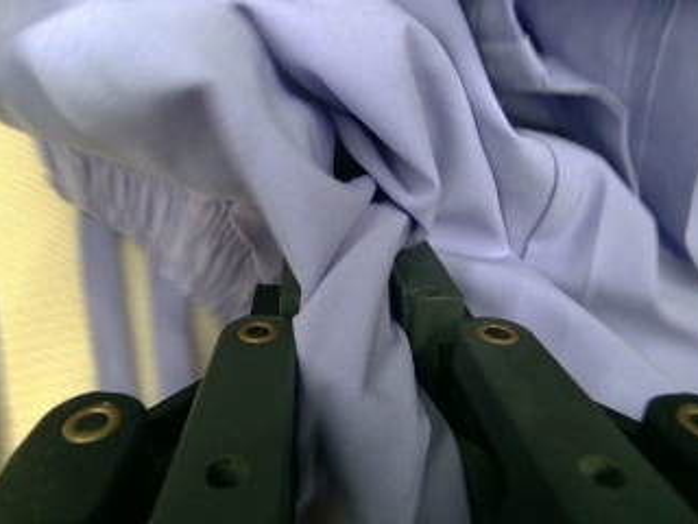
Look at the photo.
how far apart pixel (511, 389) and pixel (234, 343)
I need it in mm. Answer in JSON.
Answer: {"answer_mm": 38}
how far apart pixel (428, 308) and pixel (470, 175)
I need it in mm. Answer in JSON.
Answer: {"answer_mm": 38}
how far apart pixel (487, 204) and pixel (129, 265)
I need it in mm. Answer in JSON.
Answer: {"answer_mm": 83}
